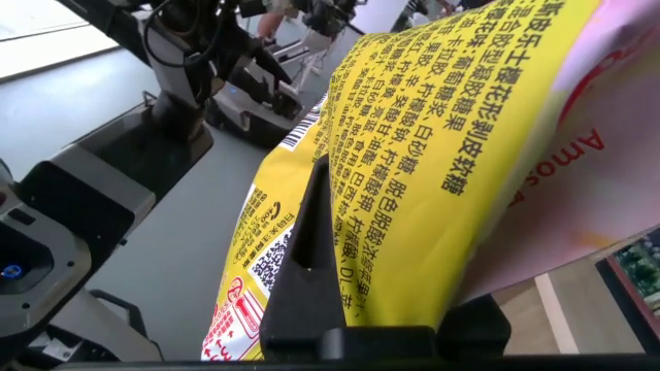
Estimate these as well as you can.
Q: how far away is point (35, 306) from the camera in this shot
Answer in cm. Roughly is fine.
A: 39 centimetres.
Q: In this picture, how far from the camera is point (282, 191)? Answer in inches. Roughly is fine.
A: 5 inches.
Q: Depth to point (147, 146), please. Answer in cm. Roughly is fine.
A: 61 centimetres.
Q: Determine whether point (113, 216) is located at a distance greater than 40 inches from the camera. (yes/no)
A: No.
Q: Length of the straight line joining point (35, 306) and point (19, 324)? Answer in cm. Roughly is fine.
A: 2 centimetres.
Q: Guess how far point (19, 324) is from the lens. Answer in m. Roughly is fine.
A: 0.38 metres.
